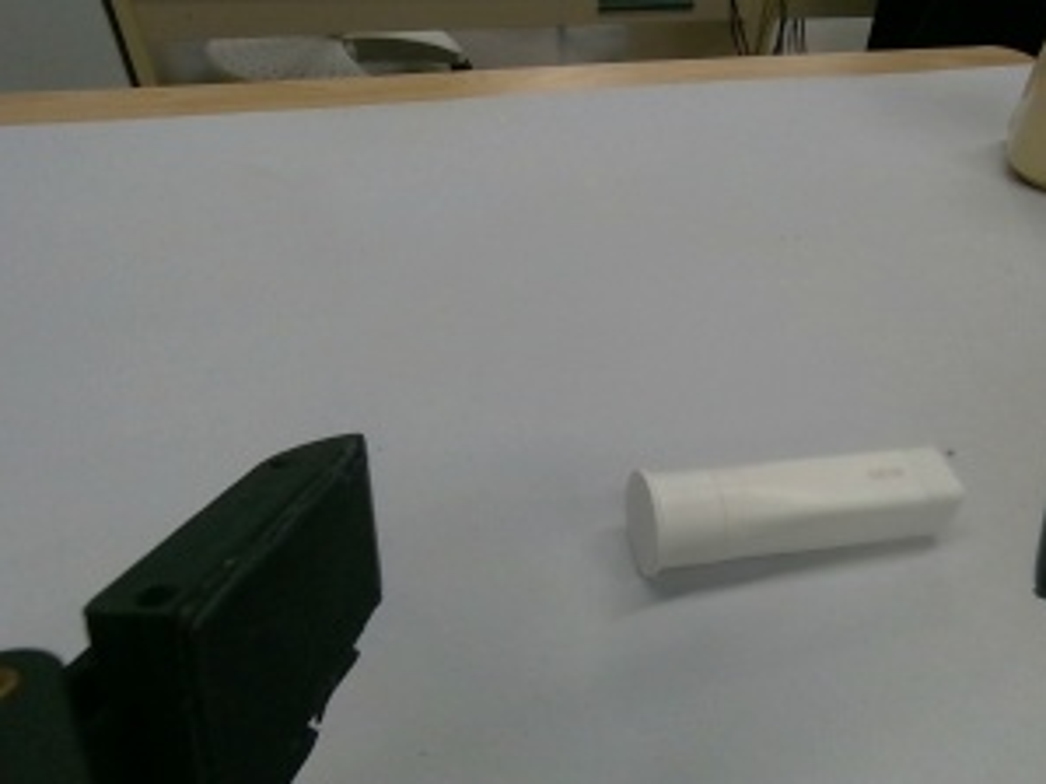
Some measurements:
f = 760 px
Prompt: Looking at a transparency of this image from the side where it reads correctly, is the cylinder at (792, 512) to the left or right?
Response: right

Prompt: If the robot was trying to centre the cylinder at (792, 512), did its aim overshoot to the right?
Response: no

